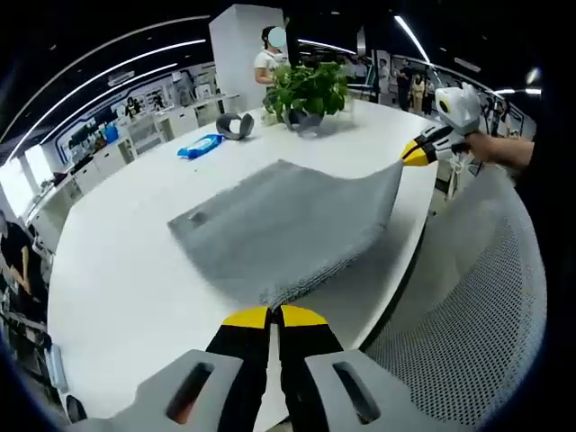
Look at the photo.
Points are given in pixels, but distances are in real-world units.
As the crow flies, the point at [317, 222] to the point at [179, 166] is 534 mm.
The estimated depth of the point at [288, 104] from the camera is 676 mm.
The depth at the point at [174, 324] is 210 mm.
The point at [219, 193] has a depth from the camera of 427 mm.
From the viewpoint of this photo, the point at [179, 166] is 587 mm away.
